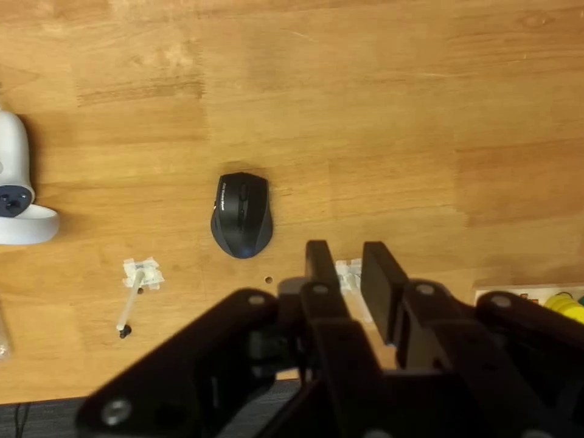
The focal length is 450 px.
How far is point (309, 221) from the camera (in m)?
0.52
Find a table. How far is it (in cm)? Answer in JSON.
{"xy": [388, 109], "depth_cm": 48.3}
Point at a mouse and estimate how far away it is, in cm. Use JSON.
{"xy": [241, 215], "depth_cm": 48.4}
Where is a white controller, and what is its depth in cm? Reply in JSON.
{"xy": [8, 177], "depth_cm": 45.7}
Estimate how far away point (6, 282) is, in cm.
53.8
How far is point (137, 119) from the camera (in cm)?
47.8
